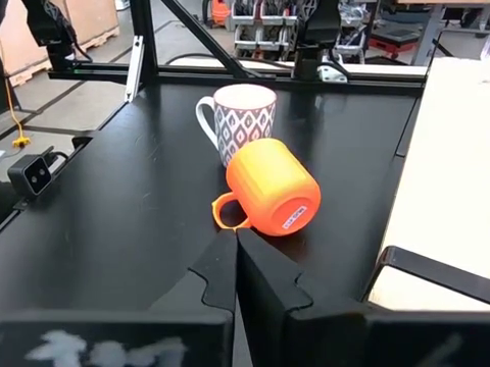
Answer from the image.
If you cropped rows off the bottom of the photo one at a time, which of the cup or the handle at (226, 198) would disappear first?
the handle
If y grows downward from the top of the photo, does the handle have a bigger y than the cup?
yes
